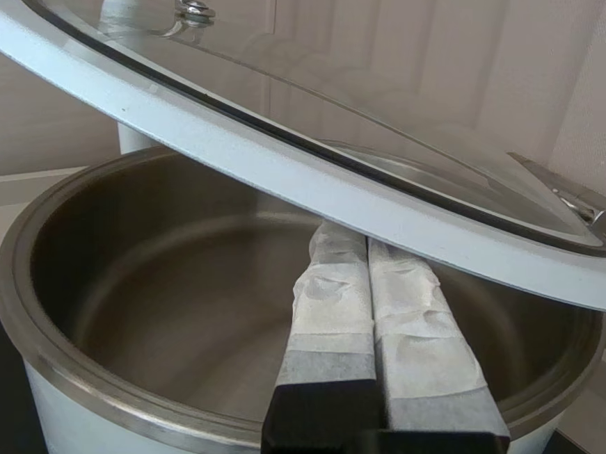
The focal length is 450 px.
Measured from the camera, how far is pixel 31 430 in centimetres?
27.2

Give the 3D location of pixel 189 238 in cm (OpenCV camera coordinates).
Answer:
(-9.7, 1.0, 39.3)

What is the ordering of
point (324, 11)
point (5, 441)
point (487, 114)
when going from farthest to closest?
point (324, 11), point (487, 114), point (5, 441)

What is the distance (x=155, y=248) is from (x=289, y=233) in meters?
0.116

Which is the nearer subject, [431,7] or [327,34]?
[431,7]

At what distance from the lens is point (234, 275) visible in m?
0.387

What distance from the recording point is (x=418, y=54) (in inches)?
17.74

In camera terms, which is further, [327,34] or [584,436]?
[327,34]

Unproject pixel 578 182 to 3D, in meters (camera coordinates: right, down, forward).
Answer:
(0.220, -0.036, 0.342)

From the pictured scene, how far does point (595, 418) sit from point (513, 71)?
279 mm

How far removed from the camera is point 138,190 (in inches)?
13.83

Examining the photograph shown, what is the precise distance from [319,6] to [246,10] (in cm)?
11.2

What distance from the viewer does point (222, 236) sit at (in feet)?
1.325

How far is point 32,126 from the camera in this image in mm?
529

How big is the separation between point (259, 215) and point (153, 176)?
10.0 centimetres

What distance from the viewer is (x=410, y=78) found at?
467 millimetres

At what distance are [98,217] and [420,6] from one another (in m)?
0.355

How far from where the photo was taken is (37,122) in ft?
1.738

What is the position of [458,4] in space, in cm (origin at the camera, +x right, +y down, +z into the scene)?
(14.4, -20.5, 40.2)

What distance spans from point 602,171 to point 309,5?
42.4cm

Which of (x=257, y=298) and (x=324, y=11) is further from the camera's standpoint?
(x=324, y=11)

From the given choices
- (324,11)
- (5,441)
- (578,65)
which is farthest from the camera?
(324,11)

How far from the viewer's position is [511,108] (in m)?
0.381
